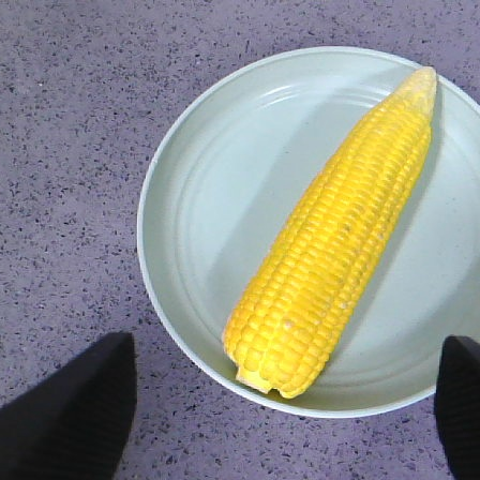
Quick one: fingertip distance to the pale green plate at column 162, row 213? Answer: 174 millimetres.
